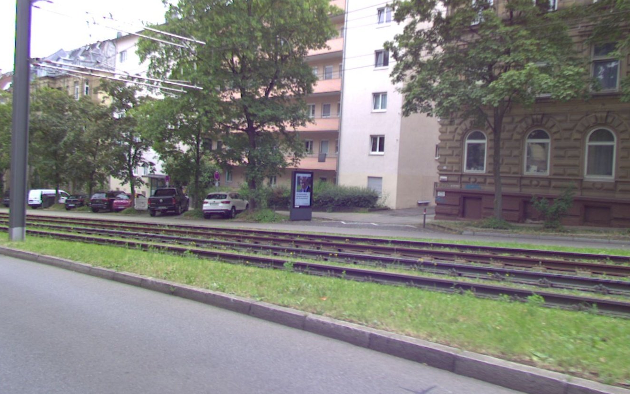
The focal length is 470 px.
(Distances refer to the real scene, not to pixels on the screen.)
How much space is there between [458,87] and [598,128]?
7356 mm

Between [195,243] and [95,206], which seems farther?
[95,206]

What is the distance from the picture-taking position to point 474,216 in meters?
23.6

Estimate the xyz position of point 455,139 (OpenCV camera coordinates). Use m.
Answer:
(7.26, -2.87, 23.94)

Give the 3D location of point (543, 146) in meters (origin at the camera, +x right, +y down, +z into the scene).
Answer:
(12.97, -2.76, 26.09)

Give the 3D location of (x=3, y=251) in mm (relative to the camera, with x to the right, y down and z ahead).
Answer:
(-7252, 1236, 11385)

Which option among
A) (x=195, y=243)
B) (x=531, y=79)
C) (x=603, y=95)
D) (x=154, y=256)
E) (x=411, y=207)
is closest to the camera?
(x=154, y=256)

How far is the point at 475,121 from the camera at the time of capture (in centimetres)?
1888

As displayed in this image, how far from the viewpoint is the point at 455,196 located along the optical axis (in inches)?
944

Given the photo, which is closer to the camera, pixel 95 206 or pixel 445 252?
pixel 445 252

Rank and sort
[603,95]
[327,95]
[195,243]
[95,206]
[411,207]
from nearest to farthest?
[195,243] < [603,95] < [411,207] < [327,95] < [95,206]

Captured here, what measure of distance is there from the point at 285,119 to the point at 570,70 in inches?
555

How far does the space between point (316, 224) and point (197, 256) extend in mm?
14831

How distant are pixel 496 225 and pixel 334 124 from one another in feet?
56.4

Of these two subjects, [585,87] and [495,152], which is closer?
[585,87]

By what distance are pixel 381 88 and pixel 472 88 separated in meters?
13.3

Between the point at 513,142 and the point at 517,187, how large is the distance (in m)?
2.10

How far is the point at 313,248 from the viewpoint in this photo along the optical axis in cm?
1213

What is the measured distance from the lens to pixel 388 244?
41.2ft

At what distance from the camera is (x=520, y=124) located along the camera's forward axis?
2175cm

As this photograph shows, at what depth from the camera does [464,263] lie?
30.8ft

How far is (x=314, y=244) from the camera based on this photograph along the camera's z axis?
40.1ft

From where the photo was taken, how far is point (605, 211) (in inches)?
774
